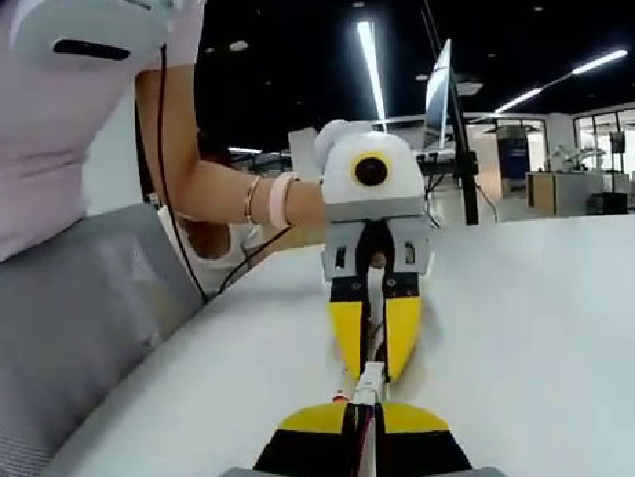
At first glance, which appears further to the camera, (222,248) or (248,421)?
(222,248)

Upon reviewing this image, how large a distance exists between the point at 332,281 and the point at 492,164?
580.3 centimetres

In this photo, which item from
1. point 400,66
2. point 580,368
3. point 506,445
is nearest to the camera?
point 506,445

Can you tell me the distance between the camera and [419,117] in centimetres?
547.6

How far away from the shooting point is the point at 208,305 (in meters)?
0.377

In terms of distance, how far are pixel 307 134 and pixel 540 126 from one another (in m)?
4.889

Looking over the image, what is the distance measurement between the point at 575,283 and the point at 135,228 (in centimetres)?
52.3

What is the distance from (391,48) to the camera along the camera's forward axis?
3.283 meters

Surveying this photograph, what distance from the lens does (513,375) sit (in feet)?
0.426

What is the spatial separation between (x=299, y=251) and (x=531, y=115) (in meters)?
6.520

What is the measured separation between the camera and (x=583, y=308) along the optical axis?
16.5cm

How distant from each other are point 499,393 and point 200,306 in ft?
1.185

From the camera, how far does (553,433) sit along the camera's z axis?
3.11 inches

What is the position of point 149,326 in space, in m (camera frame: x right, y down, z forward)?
(-0.196, 0.091, 0.283)

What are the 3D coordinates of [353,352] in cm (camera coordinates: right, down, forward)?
(1.9, 6.2, 15.0)

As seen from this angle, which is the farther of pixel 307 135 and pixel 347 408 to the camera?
pixel 307 135

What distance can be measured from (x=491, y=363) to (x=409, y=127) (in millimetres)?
6218

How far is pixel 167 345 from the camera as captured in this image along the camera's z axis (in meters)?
0.272

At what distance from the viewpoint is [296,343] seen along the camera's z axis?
0.231m

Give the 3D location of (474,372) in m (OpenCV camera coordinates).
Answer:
(0.095, 0.081, 0.144)

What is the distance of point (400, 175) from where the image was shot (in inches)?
7.76

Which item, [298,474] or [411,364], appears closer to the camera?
[298,474]

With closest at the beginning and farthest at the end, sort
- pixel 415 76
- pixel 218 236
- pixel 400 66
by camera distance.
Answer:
pixel 218 236 < pixel 400 66 < pixel 415 76
